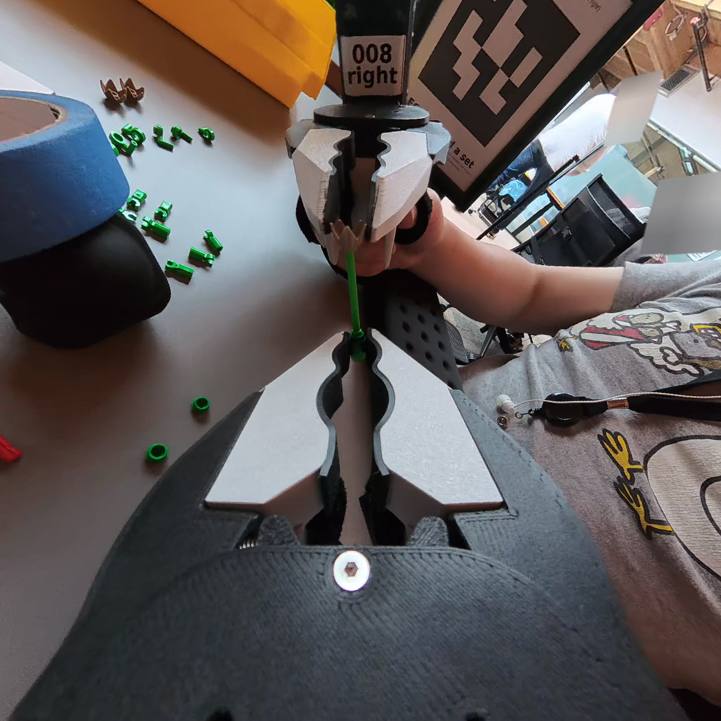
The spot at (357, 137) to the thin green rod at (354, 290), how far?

Close to 0.121 m.

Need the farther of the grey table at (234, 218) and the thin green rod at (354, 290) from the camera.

It would be the grey table.

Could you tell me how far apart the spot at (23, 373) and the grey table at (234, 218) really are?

Roughly 0.162 m in a straight line.

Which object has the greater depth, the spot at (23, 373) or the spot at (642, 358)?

Looks like the spot at (642, 358).

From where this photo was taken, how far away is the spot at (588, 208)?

Somewhere near 1.434 m.

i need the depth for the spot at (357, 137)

Close to 0.182 m.

